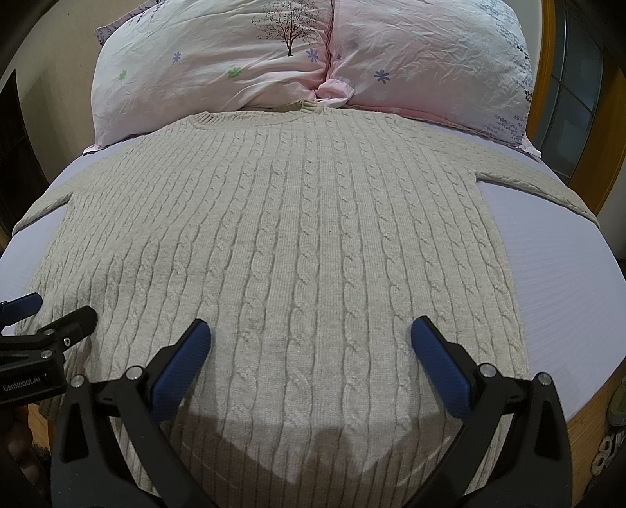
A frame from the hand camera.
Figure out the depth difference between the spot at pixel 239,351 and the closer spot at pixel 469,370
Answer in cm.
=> 4.4 centimetres
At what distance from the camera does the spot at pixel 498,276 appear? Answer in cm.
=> 13.4 centimetres
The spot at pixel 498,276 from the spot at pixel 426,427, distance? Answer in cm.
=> 11.6 centimetres
